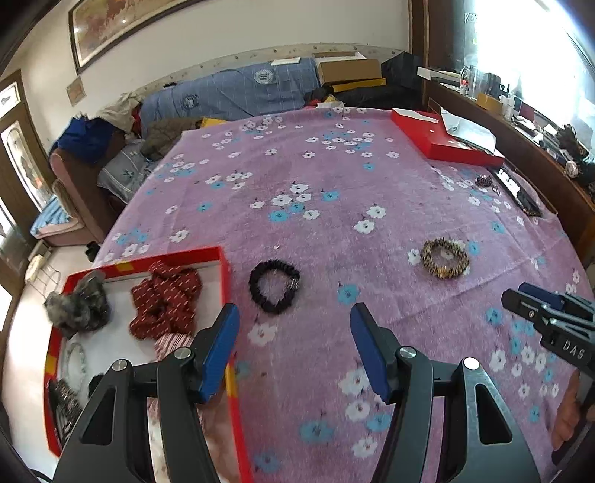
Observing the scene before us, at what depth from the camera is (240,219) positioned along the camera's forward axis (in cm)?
29.8

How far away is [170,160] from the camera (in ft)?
1.48

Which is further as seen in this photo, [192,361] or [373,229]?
[373,229]

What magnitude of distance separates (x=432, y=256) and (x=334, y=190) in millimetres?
165

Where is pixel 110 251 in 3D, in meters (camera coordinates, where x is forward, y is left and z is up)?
(0.277, 0.296, -0.005)

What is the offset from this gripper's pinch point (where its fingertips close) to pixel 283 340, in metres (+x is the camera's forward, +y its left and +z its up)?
(0.061, 0.011, -0.047)

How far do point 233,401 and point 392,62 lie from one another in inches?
69.93

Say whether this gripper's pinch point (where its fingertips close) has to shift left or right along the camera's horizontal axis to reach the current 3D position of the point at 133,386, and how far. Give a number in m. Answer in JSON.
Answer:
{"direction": "left", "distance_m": 0.056}

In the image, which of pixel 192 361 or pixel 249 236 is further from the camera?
pixel 249 236

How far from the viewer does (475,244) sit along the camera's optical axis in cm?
23.7

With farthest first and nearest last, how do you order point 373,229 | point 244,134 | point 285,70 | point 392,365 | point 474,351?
1. point 285,70
2. point 244,134
3. point 373,229
4. point 474,351
5. point 392,365

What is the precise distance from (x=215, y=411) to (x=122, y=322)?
14.8cm

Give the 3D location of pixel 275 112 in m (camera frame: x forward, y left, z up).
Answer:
(1.322, 0.137, 0.905)

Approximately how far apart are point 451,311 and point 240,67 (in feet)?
5.95

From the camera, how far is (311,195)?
1.044ft

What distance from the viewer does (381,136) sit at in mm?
442

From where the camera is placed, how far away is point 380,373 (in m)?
0.07

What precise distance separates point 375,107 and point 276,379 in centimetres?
129.6

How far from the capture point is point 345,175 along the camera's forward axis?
1.132 ft

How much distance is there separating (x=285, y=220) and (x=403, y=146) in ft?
1.06

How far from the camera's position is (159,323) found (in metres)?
0.17

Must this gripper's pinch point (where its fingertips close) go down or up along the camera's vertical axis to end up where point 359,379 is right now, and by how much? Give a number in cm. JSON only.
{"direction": "down", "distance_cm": 7.4}

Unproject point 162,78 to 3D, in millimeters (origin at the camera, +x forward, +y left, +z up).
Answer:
(1295, 1143, 1461)

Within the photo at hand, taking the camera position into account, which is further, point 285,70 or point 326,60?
point 285,70

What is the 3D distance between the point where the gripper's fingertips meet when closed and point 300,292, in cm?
9.2

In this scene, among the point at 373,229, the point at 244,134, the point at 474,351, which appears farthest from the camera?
the point at 244,134

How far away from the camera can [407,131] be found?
440 millimetres
